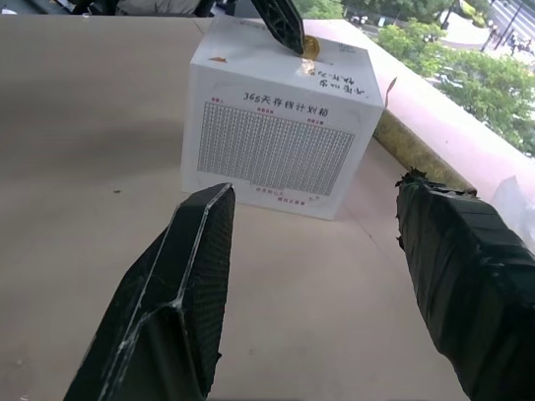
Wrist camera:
Does the white box stretch wider than 0.096 meters? (Y/N) Y
Say how far the gold coin at [312, 46] is from the white box at [281, 123]. 0.112 meters
